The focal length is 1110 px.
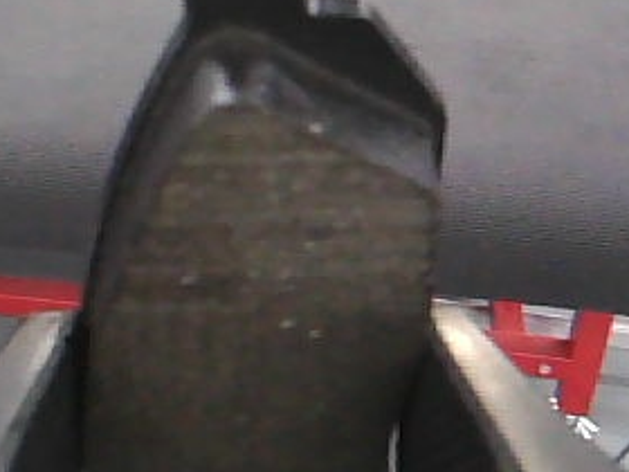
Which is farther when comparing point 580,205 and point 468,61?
point 468,61

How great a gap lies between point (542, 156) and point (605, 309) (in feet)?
0.304

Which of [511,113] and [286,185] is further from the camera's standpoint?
[511,113]

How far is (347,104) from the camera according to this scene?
10.7cm

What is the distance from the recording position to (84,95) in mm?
684

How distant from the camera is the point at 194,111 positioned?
0.331ft

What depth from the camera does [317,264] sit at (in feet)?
0.359

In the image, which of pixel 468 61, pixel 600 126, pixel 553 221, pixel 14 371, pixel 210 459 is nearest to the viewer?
pixel 14 371

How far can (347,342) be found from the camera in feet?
0.378

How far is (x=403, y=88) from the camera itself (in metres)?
0.113

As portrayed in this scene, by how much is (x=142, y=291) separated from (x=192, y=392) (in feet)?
0.043

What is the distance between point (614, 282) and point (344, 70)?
561 mm

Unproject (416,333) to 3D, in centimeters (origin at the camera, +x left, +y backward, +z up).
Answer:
(-1.1, -11.9, -1.0)

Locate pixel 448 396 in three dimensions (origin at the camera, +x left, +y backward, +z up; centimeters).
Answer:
(-1.2, -10.3, -1.4)

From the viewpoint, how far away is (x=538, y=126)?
68.1cm

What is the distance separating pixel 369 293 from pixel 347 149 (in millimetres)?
16

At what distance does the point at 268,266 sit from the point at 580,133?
0.595 metres

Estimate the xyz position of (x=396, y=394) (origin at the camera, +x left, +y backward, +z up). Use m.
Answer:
(-0.009, -0.124, -0.017)

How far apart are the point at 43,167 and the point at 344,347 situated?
1.817ft

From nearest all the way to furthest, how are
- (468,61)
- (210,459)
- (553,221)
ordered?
(210,459) → (553,221) → (468,61)

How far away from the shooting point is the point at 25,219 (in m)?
0.655

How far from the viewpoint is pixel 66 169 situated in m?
0.642

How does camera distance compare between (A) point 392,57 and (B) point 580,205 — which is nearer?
(A) point 392,57
